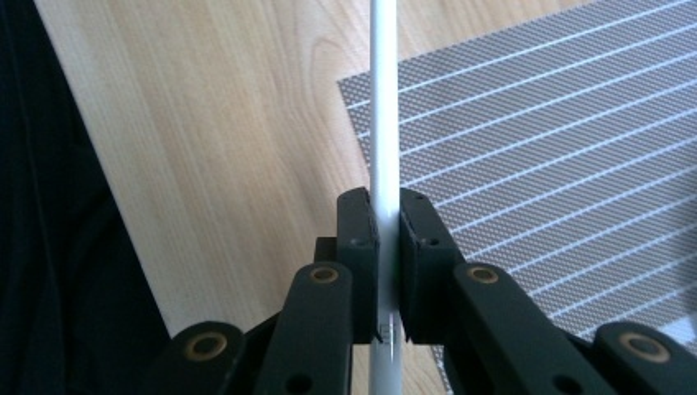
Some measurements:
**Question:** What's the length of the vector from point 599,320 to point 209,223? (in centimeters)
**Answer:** 17.5 cm

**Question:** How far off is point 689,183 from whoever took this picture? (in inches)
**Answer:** About 6.6 in from the camera.

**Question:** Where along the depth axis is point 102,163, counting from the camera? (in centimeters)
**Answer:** Its depth is about 13.8 cm.

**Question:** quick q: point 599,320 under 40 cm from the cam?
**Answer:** yep

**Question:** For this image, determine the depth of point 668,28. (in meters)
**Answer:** That's 0.169 m.

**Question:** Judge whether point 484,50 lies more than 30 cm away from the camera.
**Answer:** nope

